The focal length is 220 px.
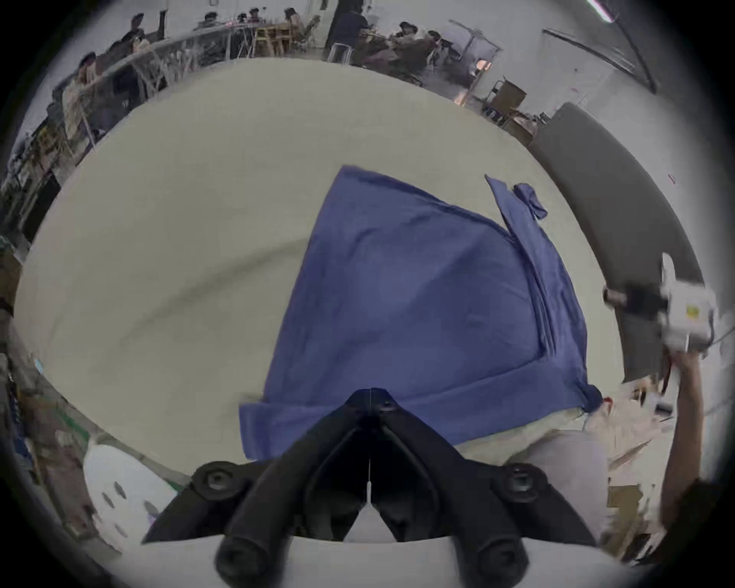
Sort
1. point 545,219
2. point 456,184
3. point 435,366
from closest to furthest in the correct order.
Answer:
point 435,366
point 456,184
point 545,219

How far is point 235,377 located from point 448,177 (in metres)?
0.480

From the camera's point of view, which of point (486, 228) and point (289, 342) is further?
point (486, 228)

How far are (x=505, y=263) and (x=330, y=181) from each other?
315 millimetres

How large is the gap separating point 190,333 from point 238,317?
0.055 metres

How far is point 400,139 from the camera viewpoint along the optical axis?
0.401 m

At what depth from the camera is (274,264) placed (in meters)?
0.218

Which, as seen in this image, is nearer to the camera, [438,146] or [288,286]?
[288,286]

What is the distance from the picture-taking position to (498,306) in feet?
0.936

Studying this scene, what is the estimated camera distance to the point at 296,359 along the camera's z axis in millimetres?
189

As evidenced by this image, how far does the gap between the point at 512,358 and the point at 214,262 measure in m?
0.394

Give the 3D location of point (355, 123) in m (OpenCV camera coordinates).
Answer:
(-0.028, -0.378, 0.385)

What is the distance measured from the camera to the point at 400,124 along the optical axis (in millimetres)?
440

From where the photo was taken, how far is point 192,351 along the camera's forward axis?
0.161m

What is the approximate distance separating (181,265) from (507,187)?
71.6cm

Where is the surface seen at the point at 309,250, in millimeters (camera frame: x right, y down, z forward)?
(-66, -50, 235)

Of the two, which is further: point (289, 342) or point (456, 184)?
point (456, 184)

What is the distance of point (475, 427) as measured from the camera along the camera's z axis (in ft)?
0.558

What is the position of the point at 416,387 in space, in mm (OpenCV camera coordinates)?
(47, 89, 195)

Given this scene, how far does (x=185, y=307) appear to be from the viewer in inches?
6.80

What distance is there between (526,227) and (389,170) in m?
0.347

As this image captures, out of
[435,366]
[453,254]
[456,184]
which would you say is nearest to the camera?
[435,366]

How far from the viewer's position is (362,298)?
230 millimetres
